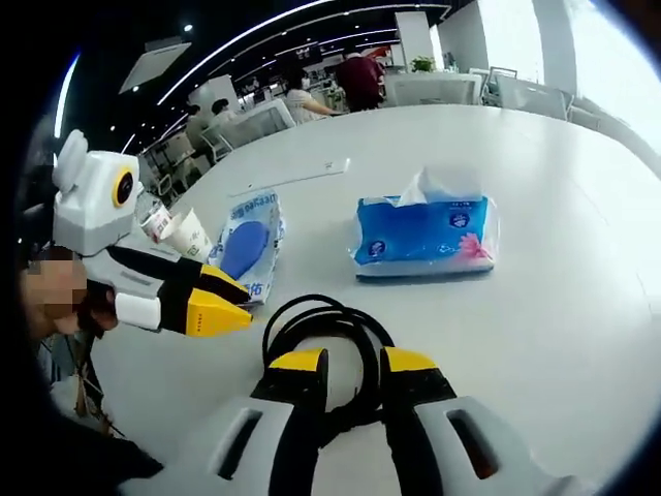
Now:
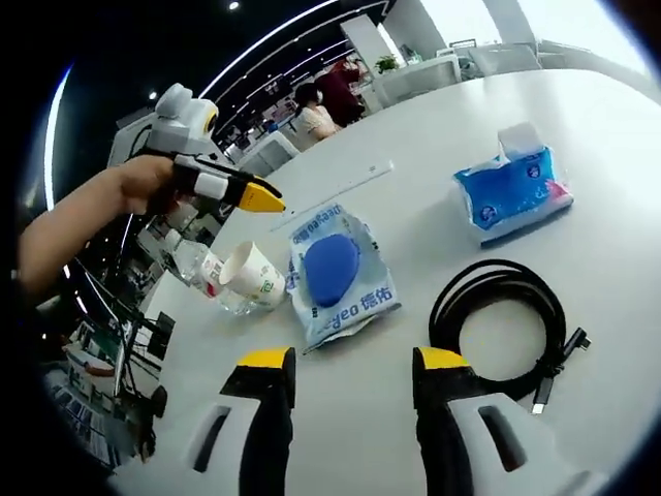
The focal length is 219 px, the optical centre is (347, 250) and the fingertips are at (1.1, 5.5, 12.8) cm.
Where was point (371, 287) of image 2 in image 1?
[254, 279]
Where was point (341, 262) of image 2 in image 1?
[247, 249]
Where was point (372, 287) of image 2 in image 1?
[254, 279]
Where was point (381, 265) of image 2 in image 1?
[269, 262]
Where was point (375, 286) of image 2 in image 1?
[256, 279]
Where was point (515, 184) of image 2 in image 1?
[427, 227]
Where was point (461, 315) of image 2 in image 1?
[297, 338]
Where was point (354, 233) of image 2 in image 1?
[272, 225]
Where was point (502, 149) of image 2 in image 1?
[418, 185]
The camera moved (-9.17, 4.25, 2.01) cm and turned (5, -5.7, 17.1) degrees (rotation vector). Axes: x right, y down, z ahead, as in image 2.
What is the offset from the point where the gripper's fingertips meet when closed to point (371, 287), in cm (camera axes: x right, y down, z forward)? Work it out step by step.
Same point in image 1: (254, 279)
Lens distortion: too large to triangulate
Estimated depth ≈ 22.4 cm
Right of the camera = (x − centre x) × depth / focal length = (371 − 347) × 22.4 / 219 = 2.5 cm
Down from the camera = (y − centre y) × depth / focal length = (287 − 250) × 22.4 / 219 = 3.8 cm
From the fingertips = (right, down, depth) − fingertips = (2.5, 3.8, 22.4) − (1.1, 5.5, 12.8) = (1.4, -1.7, 9.6) cm
Is that point where the fingertips would close? no
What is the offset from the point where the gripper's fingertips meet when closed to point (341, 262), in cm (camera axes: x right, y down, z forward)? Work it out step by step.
Same point in image 1: (247, 249)
Lens distortion: too large to triangulate
Estimated depth ≈ 27.2 cm
Right of the camera = (x − centre x) × depth / focal length = (341 − 347) × 27.2 / 219 = -0.7 cm
Down from the camera = (y − centre y) × depth / focal length = (262 − 250) × 27.2 / 219 = 1.5 cm
From the fingertips = (right, down, depth) − fingertips = (-0.7, 1.5, 27.2) − (1.1, 5.5, 12.8) = (-1.8, -4.0, 14.4) cm
Is that point where the fingertips would close? no
